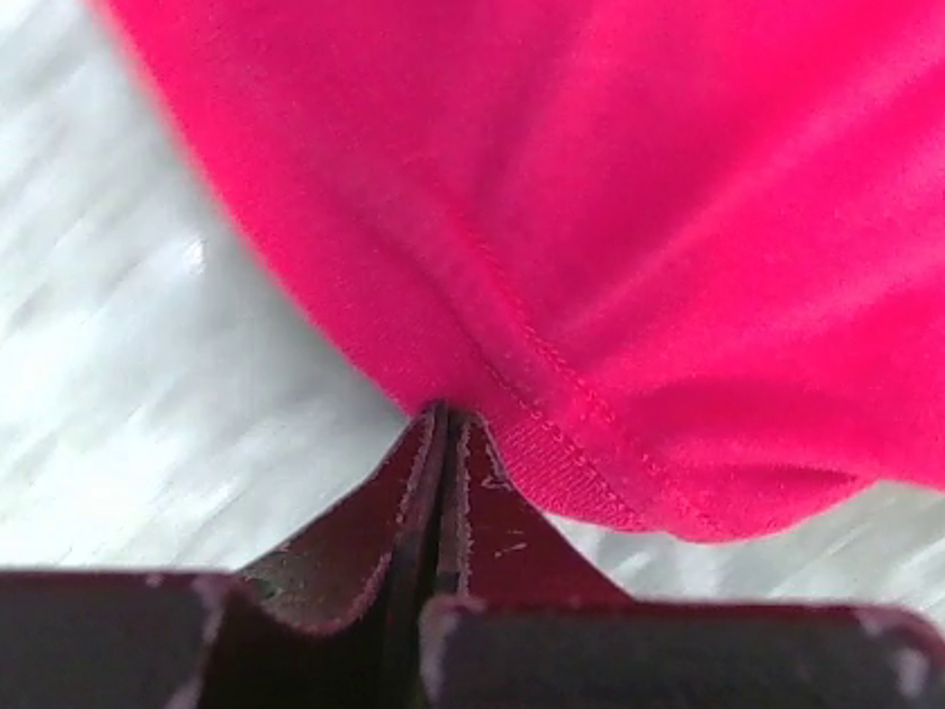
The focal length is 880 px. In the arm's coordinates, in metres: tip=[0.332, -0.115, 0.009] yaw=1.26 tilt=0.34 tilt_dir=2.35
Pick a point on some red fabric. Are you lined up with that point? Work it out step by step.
Red fabric: at (736, 136)
Where the gripper would land: (449, 426)
Gap right in the picture ≈ 0.043 m
Gap up in the picture ≈ 0.050 m
Picture right, in the arm's axes = (cos(yaw), sin(yaw)) = (cos(1.26), sin(1.26)) = (0.306, 0.952)
Picture up, in the arm's axes = (-sin(yaw), cos(yaw)) = (-0.952, 0.306)
Move = gap right × picture right + gap up × picture up = 0.043 × (0.306, 0.952) + 0.050 × (-0.952, 0.306) = (-0.034, 0.056) m
Target = tip + move = (0.332, -0.115) + (-0.034, 0.056) = (0.298, -0.059) m
Distance to move = √((-0.034)² + 0.056²) = 0.066 m
Lined up (within 0.02 m)? 0.066 ≥ 0.02, so no
